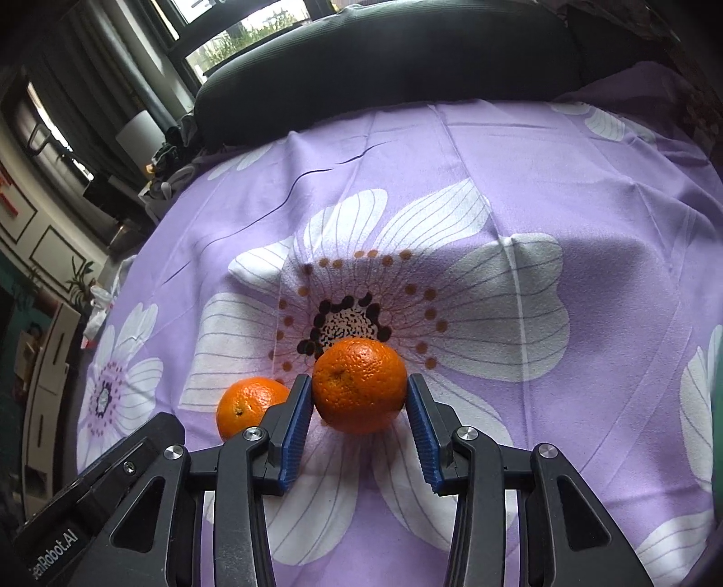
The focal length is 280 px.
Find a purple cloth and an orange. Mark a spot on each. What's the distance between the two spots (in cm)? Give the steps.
Purple cloth: at (520, 181), depth ≈ 17.4 cm
Orange: at (359, 385), depth ≈ 10.4 cm
Gap in the image plane ≈ 17.9 cm
Depth gap = 17.4 - 10.4 = 7.0 cm
Straight-line distance = √(gap in the image plane² + depth gap²) = √(17.9² + 7.0²) = 19.2 cm
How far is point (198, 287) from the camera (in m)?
0.22
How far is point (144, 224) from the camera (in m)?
0.95
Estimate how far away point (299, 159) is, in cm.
27.5
